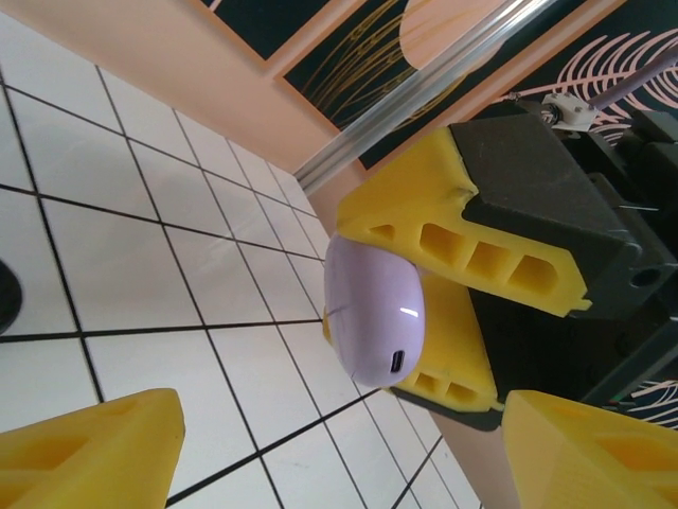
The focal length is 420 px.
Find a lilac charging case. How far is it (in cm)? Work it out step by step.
Location: (373, 286)
Edge pixels: (375, 248), (375, 386)
Apparent size = 386 - 248 = 138 px
Physical size ≈ 3.8 cm
Distance = focal length × physical size / apparent size = 420 × 3.8 / 138 = 11.6 cm
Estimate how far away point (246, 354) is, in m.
0.345
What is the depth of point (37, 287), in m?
0.227
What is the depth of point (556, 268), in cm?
9.6
